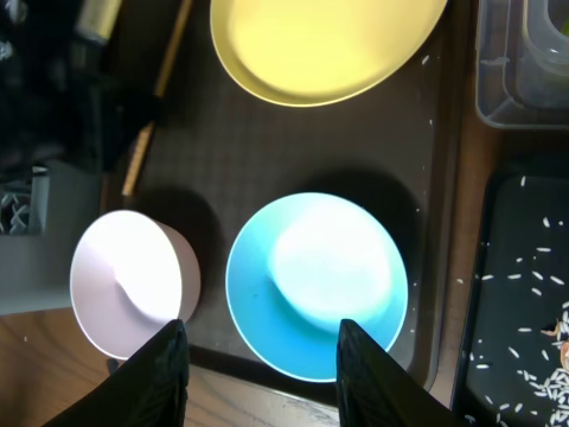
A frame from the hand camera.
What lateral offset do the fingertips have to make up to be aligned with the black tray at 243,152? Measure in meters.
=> Left: 0.013 m
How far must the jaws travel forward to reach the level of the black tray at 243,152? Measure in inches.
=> 9.5 in
